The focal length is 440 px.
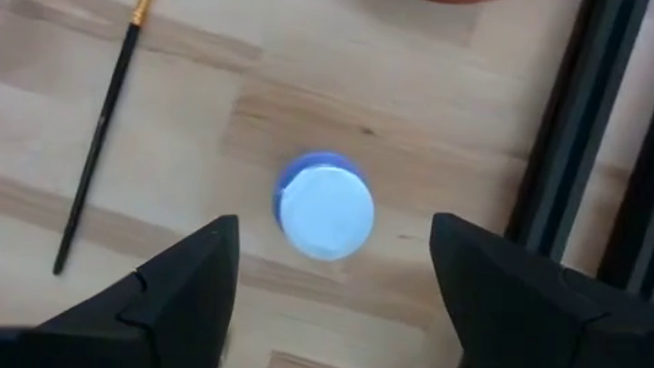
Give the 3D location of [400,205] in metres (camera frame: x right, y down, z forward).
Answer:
(0.036, 0.011, 0.226)

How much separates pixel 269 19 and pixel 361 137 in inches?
2.88

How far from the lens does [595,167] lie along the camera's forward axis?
0.232 m

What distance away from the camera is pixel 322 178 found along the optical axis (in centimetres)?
12.5

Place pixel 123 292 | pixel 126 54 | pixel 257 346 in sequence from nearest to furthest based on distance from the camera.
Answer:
1. pixel 123 292
2. pixel 126 54
3. pixel 257 346

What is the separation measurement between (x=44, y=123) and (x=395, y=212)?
0.590 feet

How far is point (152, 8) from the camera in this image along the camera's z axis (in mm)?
208

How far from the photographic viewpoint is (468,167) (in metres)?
0.227

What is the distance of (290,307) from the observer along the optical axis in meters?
0.228

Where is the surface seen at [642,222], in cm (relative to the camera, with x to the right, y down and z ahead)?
(15.1, 1.8, 22.2)

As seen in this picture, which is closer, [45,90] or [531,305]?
[531,305]

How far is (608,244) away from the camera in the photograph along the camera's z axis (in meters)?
0.236

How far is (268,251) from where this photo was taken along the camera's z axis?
224mm

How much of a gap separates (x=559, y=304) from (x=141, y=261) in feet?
0.657

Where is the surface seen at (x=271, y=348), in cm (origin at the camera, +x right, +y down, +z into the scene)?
(-2.9, 8.3, 23.0)

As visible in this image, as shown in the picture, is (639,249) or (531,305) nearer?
(531,305)

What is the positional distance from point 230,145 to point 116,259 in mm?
81

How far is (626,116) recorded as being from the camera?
230mm

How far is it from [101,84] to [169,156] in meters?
0.049

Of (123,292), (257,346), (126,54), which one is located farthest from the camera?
(257,346)

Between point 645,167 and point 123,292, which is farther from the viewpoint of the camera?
point 645,167

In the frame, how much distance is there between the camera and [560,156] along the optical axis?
0.212 metres

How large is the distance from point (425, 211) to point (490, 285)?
14.4 cm
